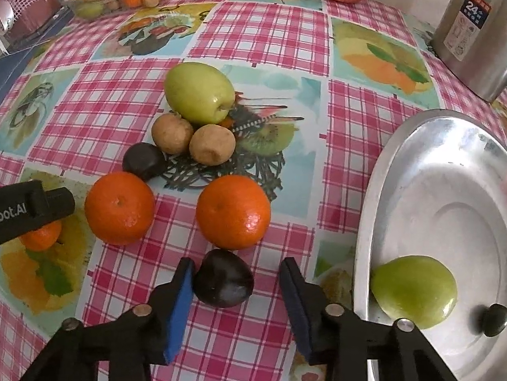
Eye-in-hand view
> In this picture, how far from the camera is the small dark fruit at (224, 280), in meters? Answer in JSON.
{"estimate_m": 0.107}
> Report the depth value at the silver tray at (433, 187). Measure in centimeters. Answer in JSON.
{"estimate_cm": 13.4}
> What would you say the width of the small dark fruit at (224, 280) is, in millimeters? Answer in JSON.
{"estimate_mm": 27}
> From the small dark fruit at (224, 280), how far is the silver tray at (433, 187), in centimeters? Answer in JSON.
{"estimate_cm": 15.7}
